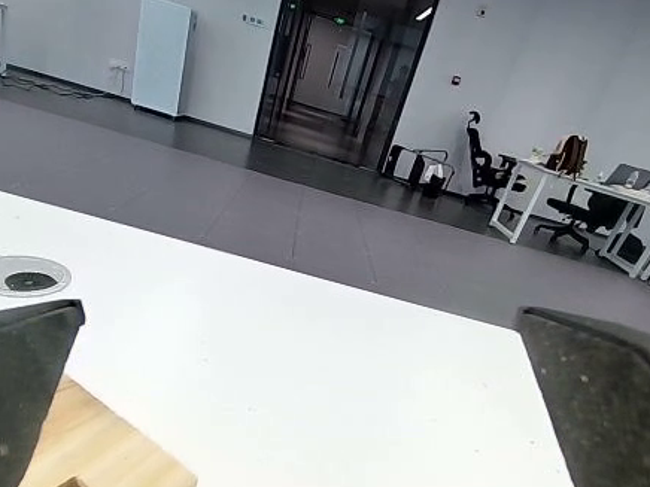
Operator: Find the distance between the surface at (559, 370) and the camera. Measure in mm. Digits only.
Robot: 84
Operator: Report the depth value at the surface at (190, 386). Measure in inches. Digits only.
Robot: 9.6
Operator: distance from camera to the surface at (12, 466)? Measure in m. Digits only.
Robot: 0.067
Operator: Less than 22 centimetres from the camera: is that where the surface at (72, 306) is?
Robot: Yes.
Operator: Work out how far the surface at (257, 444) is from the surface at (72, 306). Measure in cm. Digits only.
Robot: 15.9
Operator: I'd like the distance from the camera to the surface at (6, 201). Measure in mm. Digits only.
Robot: 394
